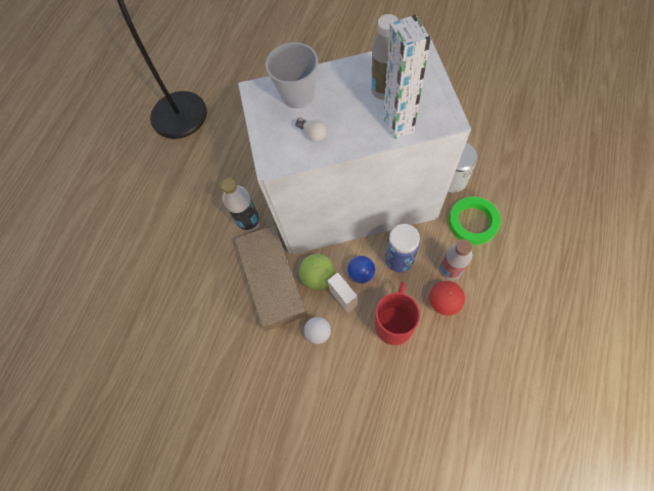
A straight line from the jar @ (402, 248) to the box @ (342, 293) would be 15 cm long.
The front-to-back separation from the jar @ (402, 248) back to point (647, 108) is 23 cm.
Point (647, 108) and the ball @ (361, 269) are 85 cm apart.
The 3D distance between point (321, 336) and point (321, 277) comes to 12 cm.
